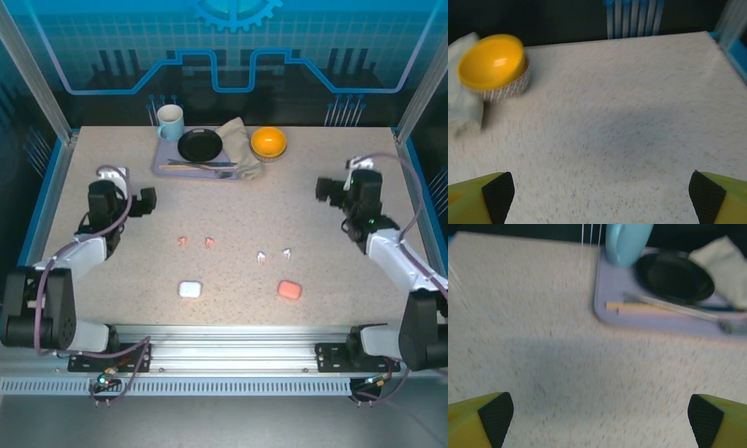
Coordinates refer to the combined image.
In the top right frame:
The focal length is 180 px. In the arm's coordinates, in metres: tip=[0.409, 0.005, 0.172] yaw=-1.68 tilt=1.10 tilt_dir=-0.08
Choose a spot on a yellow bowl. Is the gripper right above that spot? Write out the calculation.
Yellow bowl: pixel (491, 60)
Spot straight below the gripper: (607, 221)
Offset right in the image ~ -0.209 m
Offset up in the image ~ 0.256 m
Image right, in the arm's axes = (cos(yaw), sin(yaw)) = (cos(-1.68), sin(-1.68)) = (-0.109, -0.994)
Image up, in the arm's axes = (-sin(yaw), cos(yaw)) = (0.994, -0.109)
Move = offset right * image right + offset up * image up = -0.209 * (-0.109, -0.994) + 0.256 * (0.994, -0.109) = (0.277, 0.180) m
New position = tip + move = (0.409, 0.005) + (0.277, 0.180) = (0.686, 0.185) m
Distance to move = sqrt(0.277**2 + 0.180**2) = 0.330 m
Lined up (within 0.02 m)? 0.330 >= 0.02, so no
